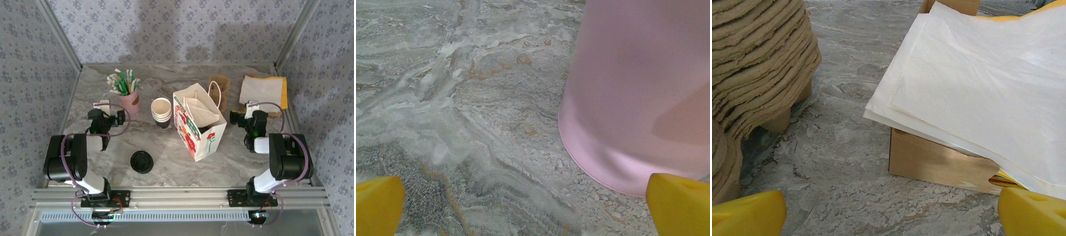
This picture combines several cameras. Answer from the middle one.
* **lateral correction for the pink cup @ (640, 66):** right
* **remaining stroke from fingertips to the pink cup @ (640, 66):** 0.6 inches
